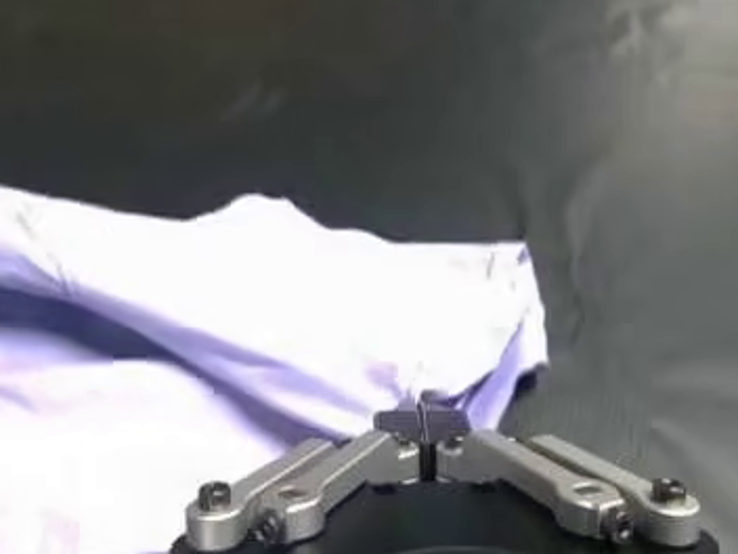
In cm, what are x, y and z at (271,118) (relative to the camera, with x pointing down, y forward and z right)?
(-9.6, 41.8, -5.9)

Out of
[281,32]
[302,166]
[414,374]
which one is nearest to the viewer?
[414,374]

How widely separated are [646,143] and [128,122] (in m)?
0.308

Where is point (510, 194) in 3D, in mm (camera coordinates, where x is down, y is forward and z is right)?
(-43, 354, 73)

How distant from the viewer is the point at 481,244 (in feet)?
1.081

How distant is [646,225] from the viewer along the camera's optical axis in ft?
1.084

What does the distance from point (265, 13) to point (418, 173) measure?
231 millimetres

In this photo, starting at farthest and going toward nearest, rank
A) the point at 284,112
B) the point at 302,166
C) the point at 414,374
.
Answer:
the point at 284,112 > the point at 302,166 > the point at 414,374

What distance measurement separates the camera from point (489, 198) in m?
0.353

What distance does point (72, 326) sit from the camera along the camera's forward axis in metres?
0.296

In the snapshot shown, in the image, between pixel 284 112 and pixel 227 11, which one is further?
pixel 227 11

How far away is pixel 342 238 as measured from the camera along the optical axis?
0.319 meters

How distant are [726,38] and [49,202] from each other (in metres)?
0.426

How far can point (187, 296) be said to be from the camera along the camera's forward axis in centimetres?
26.6

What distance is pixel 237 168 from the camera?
1.266 ft

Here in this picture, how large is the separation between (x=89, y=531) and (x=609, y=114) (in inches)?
13.29

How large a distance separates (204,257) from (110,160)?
0.154m

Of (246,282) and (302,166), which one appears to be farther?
(302,166)

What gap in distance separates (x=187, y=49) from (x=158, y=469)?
1.082 feet

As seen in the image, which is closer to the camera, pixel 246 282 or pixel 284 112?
pixel 246 282

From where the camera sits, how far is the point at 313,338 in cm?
26.8

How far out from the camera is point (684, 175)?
35.5 centimetres

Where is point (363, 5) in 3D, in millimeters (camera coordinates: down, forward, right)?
(-206, 517, -4)
